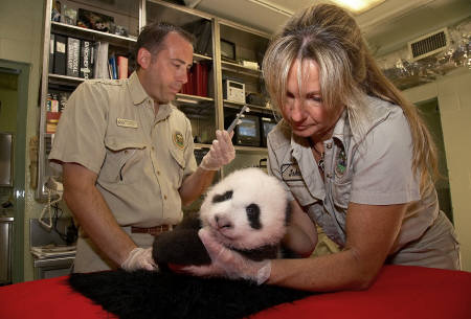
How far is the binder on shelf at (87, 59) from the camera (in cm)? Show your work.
Edges: (87, 40), (86, 78)
Physical size ~ 32.8 cm
Apparent size = sqrt((87 - 86)**2 + (78 - 40)**2) = 38 px
Focal length ~ 320 px
Depth = focal length * physical size / apparent size = 320 * 32.8 / 38 = 276.2 cm
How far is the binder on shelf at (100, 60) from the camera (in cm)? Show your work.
Edges: (101, 41), (101, 78)
Physical size ~ 32.2 cm
Apparent size = 78 - 41 = 37 px
Depth = focal length * physical size / apparent size = 320 * 32.2 / 37 = 278.5 cm
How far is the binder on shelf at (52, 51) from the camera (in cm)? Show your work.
Edges: (52, 33), (51, 73)
Physical size ~ 32.2 cm
Apparent size = sqrt((52 - 51)**2 + (73 - 33)**2) = 40 px
Depth = focal length * physical size / apparent size = 320 * 32.2 / 40 = 257.6 cm
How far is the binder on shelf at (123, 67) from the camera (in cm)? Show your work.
Edges: (122, 56), (122, 79)
Physical size ~ 20.9 cm
Apparent size = 79 - 56 = 23 px
Depth = focal length * physical size / apparent size = 320 * 20.9 / 23 = 290.8 cm
